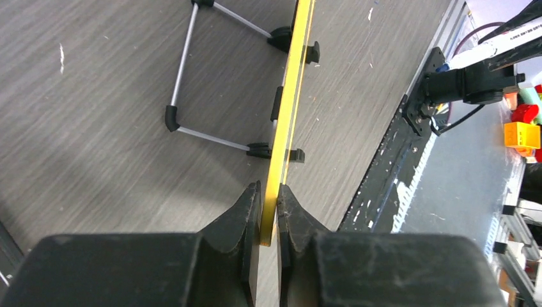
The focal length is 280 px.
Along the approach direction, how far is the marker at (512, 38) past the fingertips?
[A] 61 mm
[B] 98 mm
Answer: [A] 61 mm
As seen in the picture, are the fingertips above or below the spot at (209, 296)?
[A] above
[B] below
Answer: [A] above
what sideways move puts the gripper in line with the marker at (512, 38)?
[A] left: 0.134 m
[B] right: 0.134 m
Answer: [B] right: 0.134 m
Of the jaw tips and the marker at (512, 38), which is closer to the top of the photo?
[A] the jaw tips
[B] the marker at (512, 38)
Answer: [B] the marker at (512, 38)
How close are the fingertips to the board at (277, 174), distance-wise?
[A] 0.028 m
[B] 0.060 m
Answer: [A] 0.028 m
